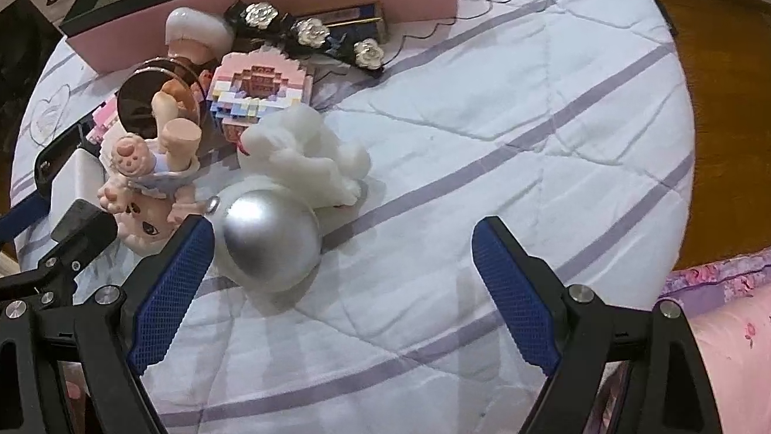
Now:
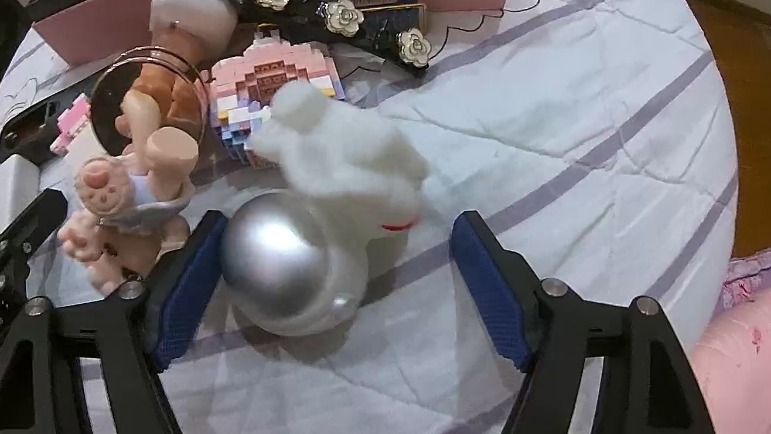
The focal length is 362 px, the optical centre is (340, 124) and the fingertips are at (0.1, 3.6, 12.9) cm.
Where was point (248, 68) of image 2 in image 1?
[244, 66]
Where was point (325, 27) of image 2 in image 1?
[297, 41]
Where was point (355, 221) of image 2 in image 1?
[316, 200]
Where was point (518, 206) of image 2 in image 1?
[448, 179]
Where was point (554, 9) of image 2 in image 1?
[504, 13]
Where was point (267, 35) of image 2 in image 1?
[256, 48]
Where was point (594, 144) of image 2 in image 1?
[525, 129]
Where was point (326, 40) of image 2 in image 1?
[303, 51]
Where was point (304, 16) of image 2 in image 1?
[283, 32]
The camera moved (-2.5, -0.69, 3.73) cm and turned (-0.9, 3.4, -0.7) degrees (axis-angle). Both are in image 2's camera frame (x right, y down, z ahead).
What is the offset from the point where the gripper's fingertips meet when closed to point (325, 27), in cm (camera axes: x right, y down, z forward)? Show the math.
In image 1: (297, 41)
Lens distortion: small
Without the rotation = (297, 41) rotated by (0.9, -3.4, 0.7) degrees = (276, 34)
Shift in x = 276 − 325 = -49 px
Pixels from centre = 276 − 340 = -64 px
Depth = (focal length × move right − pixels from centre × move ahead) ÷ shift = (362 × (-2.5) − (-64) × 3.73) ÷ (-49) = (-905 − (-238.72)) ÷ (-49) = -666.28 ÷ (-49) = 13.6 cm
Right of the camera = (x − centre x) × depth ÷ focal length = (325 − 340) × 13.6 ÷ 362 = -0.6 cm
Down from the camera = (y − centre y) × depth ÷ focal length = (27 − 124) × 13.6 ÷ 362 = -3.6 cm
From the fingertips = (right, down, depth) − fingertips = (-0.6, -3.6, 13.6) − (0.1, 3.6, 12.9) = (-0.7, -7.2, 0.7) cm
Would closing now pinch that exact spot? no
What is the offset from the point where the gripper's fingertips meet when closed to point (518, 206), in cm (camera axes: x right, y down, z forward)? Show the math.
In image 1: (448, 179)
Lens distortion: too large to triangulate
Depth by eye ≈ 11.2 cm
Right of the camera ≈ 6.2 cm
Down from the camera ≈ 2.8 cm
From the fingertips = (right, down, depth) − fingertips = (6.2, 2.8, 11.2) − (0.1, 3.6, 12.9) = (6.1, -0.8, -1.7) cm
Would closing now pinch that exact spot? no
